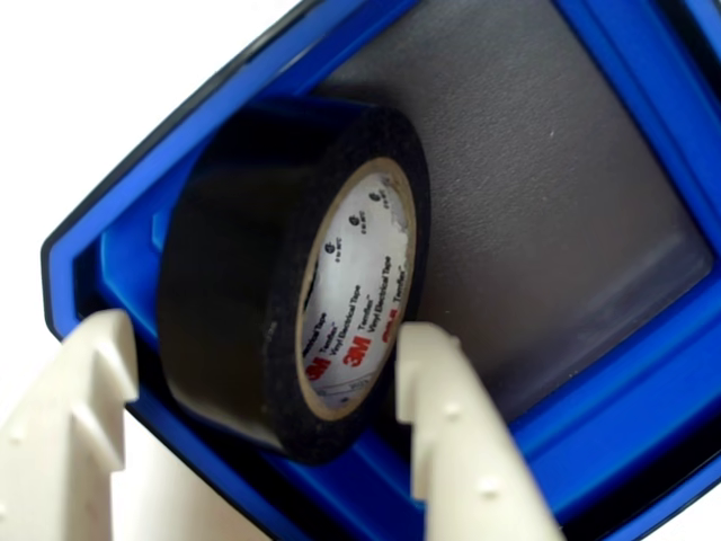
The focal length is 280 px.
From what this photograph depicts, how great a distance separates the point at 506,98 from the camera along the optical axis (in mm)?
134

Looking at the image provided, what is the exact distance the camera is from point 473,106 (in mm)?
136

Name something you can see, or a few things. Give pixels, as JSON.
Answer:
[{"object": "black tape roll", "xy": [286, 277]}, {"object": "blue box", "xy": [631, 417]}]
